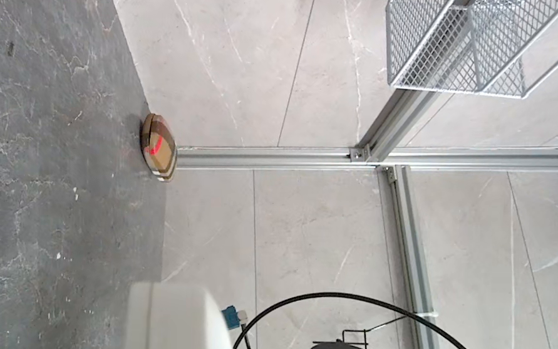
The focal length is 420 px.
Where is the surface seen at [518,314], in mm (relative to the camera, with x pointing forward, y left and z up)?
(876, -415, -235)

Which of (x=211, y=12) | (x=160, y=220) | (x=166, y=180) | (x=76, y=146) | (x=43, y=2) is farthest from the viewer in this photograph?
(x=160, y=220)

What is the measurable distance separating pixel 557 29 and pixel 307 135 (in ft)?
1.277

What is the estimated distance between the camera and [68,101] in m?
0.298

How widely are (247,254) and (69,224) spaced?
0.567 m

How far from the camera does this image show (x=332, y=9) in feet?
1.724

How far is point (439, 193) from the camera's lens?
3.062ft

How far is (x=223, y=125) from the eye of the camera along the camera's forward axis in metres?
0.783

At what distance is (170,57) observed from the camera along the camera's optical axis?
0.574 meters

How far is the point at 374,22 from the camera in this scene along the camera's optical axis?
0.557m

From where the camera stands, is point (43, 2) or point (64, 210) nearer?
point (43, 2)

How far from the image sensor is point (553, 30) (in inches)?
23.62

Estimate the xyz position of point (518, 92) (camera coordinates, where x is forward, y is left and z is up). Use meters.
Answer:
(0.472, -0.227, 0.077)

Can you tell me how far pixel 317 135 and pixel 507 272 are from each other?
0.423m

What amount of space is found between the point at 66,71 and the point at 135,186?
25.7 centimetres

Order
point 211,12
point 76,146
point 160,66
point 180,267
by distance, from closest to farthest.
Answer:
1. point 76,146
2. point 211,12
3. point 160,66
4. point 180,267

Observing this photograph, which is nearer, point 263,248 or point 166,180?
point 166,180

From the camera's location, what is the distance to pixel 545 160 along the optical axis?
96.4 centimetres

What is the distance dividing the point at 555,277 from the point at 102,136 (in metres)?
0.873

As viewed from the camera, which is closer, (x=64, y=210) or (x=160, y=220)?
(x=64, y=210)

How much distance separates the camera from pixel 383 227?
900 mm

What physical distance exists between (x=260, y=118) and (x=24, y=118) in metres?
0.555

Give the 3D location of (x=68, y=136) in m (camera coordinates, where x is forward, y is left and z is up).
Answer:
(0.298, 0.163, 0.028)
